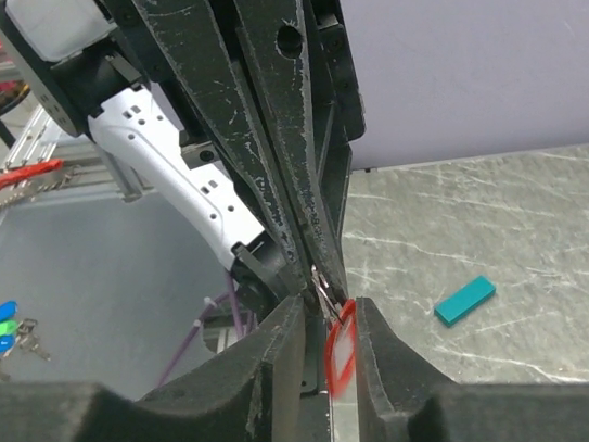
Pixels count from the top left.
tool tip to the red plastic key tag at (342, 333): 1.0cm
